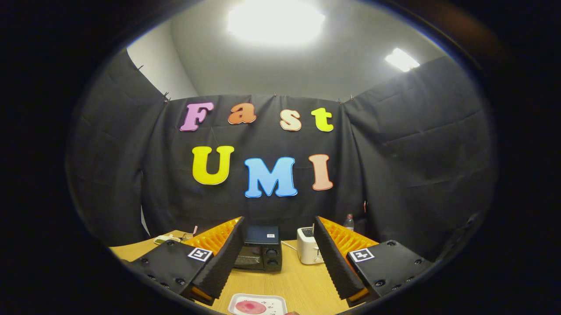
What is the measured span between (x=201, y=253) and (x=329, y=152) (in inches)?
44.55

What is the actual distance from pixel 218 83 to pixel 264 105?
1.62m

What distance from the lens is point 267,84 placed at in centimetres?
199.6

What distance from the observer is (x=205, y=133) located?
995 millimetres

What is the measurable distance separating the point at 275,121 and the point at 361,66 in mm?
1840

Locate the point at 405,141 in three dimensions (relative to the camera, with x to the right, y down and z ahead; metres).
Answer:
(0.702, -0.147, 0.599)

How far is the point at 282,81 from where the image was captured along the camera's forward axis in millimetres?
1932

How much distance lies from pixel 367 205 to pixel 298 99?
47.84 inches

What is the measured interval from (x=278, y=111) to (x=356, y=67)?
1662mm

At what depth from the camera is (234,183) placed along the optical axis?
2.957 feet

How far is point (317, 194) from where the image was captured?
0.97m

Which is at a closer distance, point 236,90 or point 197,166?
point 197,166

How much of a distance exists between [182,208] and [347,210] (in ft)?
3.89

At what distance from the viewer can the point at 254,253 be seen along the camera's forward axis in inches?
15.50

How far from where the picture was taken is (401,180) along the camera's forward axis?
60.3 cm

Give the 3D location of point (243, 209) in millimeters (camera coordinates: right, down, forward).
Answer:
(-259, 344, 856)

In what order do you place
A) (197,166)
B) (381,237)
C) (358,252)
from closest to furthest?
(358,252)
(381,237)
(197,166)

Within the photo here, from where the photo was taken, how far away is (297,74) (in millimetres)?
1802

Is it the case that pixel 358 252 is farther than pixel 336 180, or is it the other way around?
pixel 336 180

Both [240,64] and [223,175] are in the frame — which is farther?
[240,64]

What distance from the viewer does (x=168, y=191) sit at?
777 millimetres

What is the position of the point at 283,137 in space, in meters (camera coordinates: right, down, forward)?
(-0.006, -0.225, 1.084)

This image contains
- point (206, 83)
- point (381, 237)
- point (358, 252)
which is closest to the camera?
point (358, 252)
